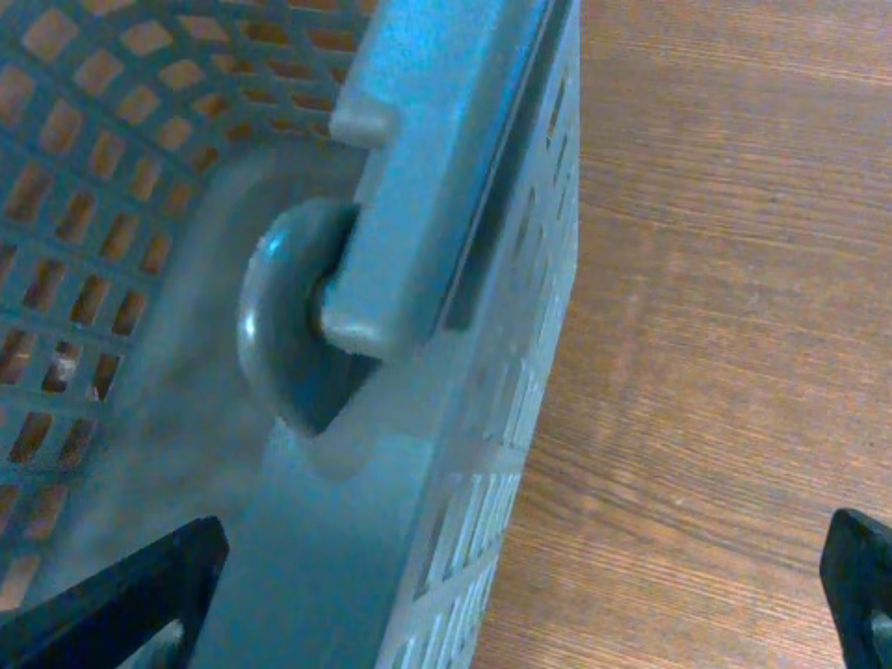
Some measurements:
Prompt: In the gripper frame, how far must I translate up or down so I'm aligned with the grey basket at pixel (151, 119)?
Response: Shift 3.5 cm up.

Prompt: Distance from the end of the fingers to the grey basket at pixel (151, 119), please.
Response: 34.1 cm in a straight line.

